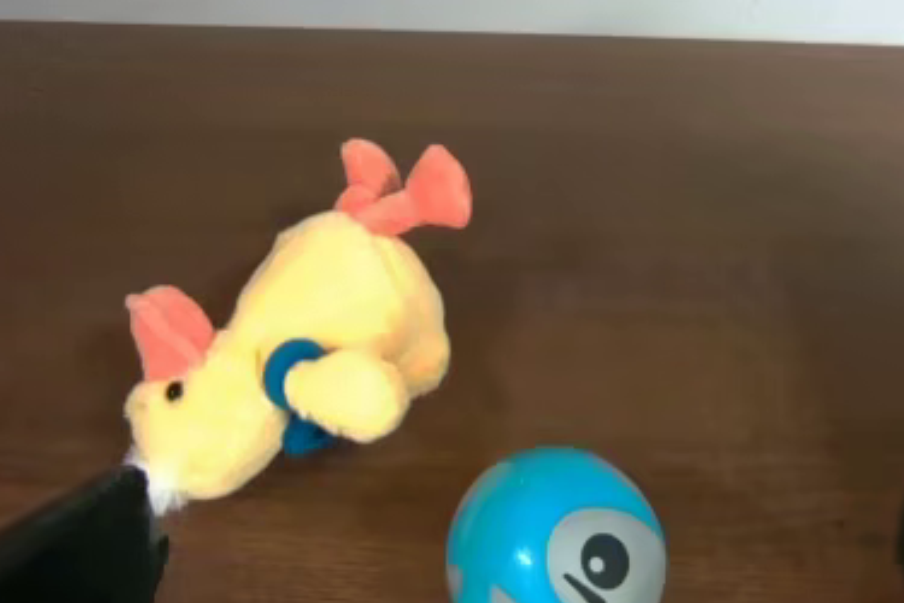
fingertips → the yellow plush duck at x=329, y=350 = 17.8 cm.
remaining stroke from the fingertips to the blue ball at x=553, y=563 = 6.1 cm.
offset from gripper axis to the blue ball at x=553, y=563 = Right 0.4 cm, then down 8.1 cm.
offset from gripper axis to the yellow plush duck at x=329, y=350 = Left 6.9 cm, then down 7.8 cm.
